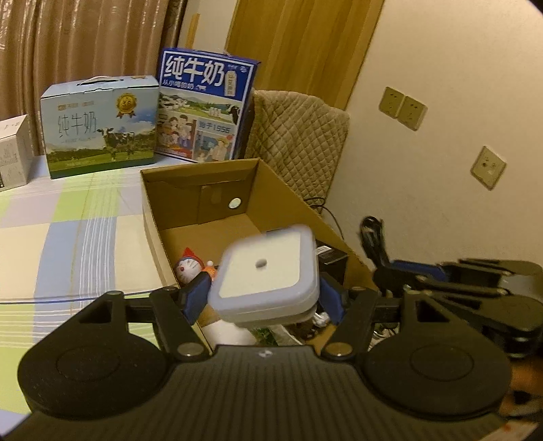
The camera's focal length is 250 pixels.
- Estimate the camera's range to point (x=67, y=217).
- It's about 376 millimeters away.
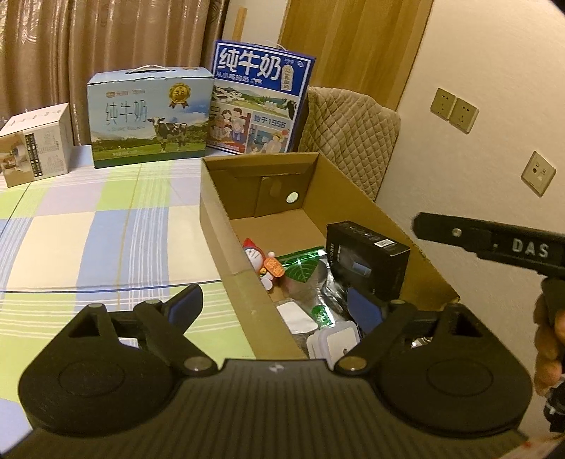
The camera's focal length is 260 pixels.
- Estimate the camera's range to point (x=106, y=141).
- It's about 461 millimeters away.
